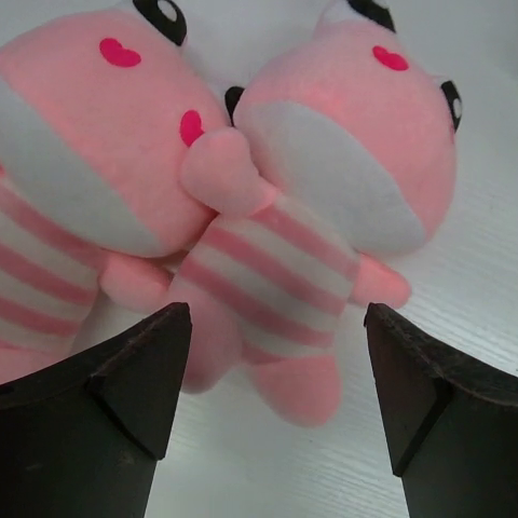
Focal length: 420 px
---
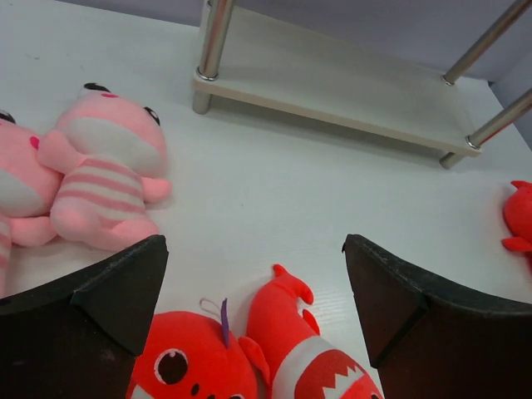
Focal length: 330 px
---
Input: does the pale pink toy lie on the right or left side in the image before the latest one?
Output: right
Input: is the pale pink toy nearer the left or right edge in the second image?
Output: left
